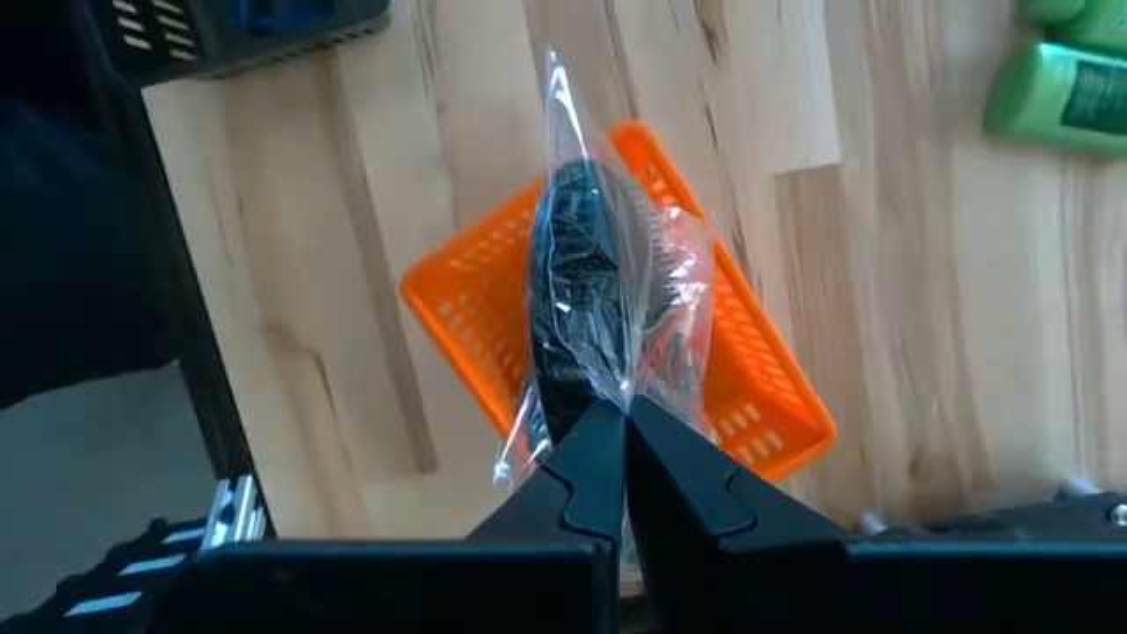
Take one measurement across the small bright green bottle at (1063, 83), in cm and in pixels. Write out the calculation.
Real size ≈ 3.7 cm
Opposite edges: (1054, 142), (1069, 48)
Size in the image = √((1069 - 1054)² + (142 - 48)²) = 95 px
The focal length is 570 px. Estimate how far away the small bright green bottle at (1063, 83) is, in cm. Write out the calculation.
Depth = focal length · real size / size in the image = 570 · 3.7 / 95 = 22.2 cm
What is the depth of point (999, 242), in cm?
26.9
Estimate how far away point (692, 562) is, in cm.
6.5
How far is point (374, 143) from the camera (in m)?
0.259
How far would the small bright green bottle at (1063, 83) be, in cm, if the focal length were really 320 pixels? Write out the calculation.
Depth = focal length · real size / size in the image = 320 · 3.7 / 95 = 12.5 cm
